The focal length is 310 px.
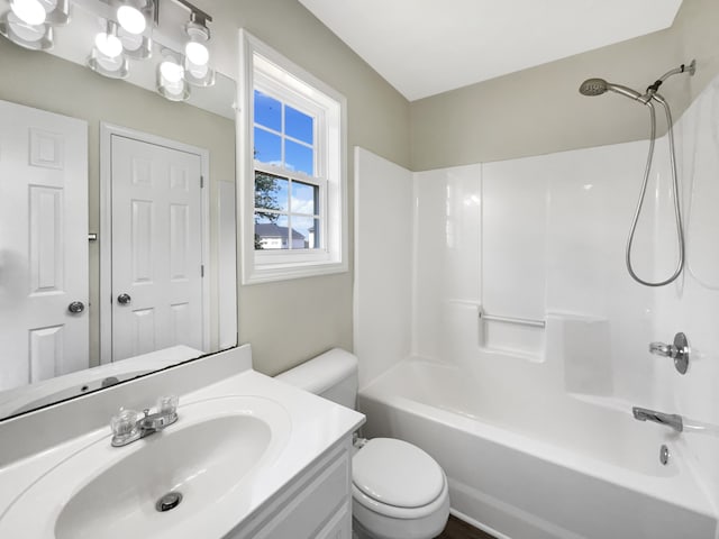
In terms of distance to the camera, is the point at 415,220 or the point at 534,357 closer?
the point at 534,357

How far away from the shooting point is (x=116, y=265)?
910mm

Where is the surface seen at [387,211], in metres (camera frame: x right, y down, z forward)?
(0.19, -0.41, 2.18)

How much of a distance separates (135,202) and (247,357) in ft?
2.25

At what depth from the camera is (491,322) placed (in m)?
2.24

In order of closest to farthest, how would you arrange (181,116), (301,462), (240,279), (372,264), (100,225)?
(301,462)
(100,225)
(181,116)
(240,279)
(372,264)

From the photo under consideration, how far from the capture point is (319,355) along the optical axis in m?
1.67

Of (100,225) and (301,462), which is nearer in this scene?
(301,462)

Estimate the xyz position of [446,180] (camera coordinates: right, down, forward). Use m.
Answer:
(0.66, -0.68, 2.35)

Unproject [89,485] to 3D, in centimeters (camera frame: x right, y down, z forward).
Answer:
(-59, 47, 68)

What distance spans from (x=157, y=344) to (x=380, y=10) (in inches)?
71.0

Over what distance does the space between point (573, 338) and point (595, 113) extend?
1367mm

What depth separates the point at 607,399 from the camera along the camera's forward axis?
183 cm

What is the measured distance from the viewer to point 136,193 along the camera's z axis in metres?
0.94

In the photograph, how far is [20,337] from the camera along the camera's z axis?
2.50ft

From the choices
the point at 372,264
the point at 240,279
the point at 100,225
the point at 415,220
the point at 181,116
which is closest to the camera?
the point at 100,225

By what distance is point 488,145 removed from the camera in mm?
2201

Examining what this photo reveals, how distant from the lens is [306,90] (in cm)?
163

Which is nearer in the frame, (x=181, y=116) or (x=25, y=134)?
(x=25, y=134)

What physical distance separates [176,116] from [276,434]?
42.2 inches

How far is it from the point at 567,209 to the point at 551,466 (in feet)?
4.75

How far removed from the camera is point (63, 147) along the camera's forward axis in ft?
2.64

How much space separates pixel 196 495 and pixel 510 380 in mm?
1962
